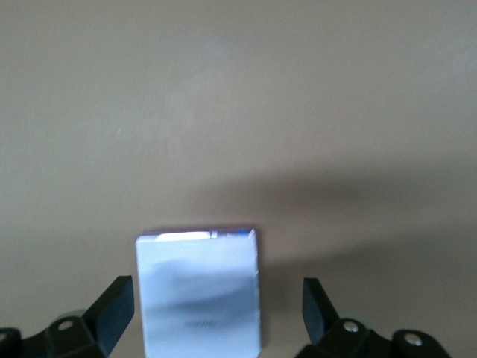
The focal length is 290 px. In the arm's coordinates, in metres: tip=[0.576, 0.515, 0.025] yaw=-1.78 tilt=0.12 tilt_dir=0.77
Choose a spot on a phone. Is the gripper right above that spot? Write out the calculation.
Phone: at (197, 274)
Spot straight below the gripper: (225, 274)
Offset right in the picture ≈ -0.017 m
Offset up in the picture ≈ 0.000 m
Picture right, in the arm's axes = (cos(yaw), sin(yaw)) = (cos(-1.78), sin(-1.78)) = (-0.208, -0.978)
Picture up, in the arm's axes = (-sin(yaw), cos(yaw)) = (0.978, -0.208)
Move = offset right · picture right + offset up · picture up = -0.017 · (-0.208, -0.978) + 0.000 · (0.978, -0.208) = (0.004, 0.017) m
Goal = tip + move = (0.576, 0.515) + (0.004, 0.017) = (0.580, 0.532) m
Length of the move = √(0.004² + 0.017²) = 0.017 m
Lined up (within 0.02 m)? 0.017 < 0.02, so yes
